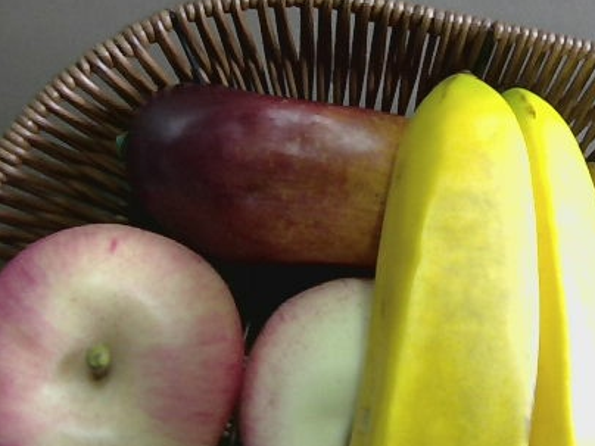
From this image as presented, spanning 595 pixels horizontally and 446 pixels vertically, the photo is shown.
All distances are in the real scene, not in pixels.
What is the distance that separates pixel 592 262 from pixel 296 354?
0.081m

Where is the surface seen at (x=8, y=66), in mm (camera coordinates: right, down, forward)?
(-114, -62, 275)

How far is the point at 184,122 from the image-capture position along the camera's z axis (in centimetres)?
20.9

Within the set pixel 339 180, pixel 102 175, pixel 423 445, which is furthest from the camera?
pixel 102 175

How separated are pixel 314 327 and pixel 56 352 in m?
0.066

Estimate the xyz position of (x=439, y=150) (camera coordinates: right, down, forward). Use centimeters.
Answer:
(3.8, -1.9, 17.7)

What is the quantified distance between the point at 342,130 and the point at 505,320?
7.8 cm

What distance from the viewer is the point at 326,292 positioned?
0.646ft

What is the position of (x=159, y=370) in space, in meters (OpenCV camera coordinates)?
(-0.035, 0.038, 0.182)

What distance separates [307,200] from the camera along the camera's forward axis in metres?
0.204

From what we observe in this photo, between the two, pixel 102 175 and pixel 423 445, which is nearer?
pixel 423 445

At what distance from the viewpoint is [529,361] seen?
6.17 inches

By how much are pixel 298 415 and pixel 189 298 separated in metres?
0.043

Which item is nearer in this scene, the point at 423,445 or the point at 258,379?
the point at 423,445

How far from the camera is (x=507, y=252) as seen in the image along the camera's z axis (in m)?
0.162

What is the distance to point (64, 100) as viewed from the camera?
0.235 meters

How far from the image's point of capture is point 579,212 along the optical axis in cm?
17.7

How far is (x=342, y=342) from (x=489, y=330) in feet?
0.141

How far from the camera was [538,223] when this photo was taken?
171 millimetres

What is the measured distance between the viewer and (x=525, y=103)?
0.193 m

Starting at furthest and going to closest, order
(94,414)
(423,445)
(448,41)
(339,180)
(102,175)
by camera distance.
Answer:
(102,175), (448,41), (339,180), (94,414), (423,445)
